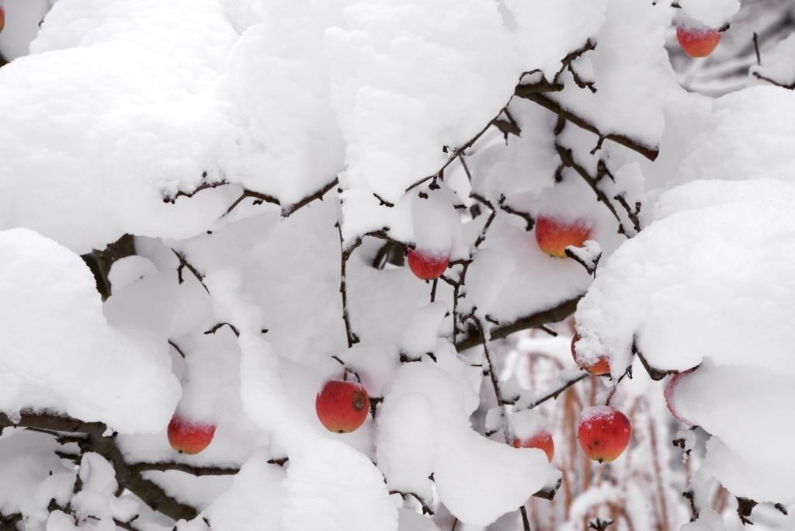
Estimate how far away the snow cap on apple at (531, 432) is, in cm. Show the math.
Opposite edges: (510, 415), (551, 462)
True size ≈ 7.4 cm
Size in pixels = √((551 − 510)² + (462 − 415)²) = 62 px
Focal length ≈ 2520 px
Depth = focal length × true size / size in pixels = 2520 × 7.4 / 62 = 300.8 cm
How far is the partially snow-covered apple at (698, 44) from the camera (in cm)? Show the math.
Opposite edges: (676, 35), (720, 39)
True size ≈ 5.3 cm
Size in pixels = √((720 − 676)² + (39 − 35)²) = 44 px
Depth = focal length × true size / size in pixels = 2520 × 5.3 / 44 = 303.5 cm
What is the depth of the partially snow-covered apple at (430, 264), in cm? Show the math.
Opposite edges: (406, 254), (449, 265)
True size ≈ 4.9 cm
Size in pixels = √((449 − 406)² + (265 − 254)²) = 44 px
Depth = focal length × true size / size in pixels = 2520 × 4.9 / 44 = 280.6 cm
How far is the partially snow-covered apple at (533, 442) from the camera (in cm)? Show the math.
Opposite edges: (513, 440), (553, 456)
True size ≈ 5.2 cm
Size in pixels = √((553 − 513)² + (456 − 440)²) = 43 px
Depth = focal length × true size / size in pixels = 2520 × 5.2 / 43 = 304.7 cm
